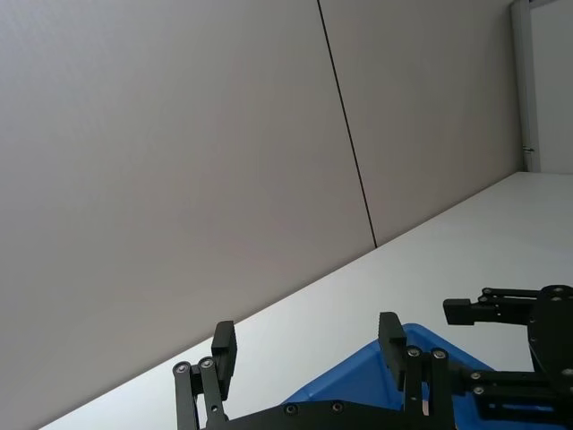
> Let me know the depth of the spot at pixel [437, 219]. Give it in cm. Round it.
about 70 centimeters
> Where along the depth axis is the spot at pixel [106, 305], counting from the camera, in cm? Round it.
about 48 centimeters
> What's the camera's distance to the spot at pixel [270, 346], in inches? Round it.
about 19 inches
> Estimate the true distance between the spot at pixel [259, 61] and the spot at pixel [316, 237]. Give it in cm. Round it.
about 30 centimeters
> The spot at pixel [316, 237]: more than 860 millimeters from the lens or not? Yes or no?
no
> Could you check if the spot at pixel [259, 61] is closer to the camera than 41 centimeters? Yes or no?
no
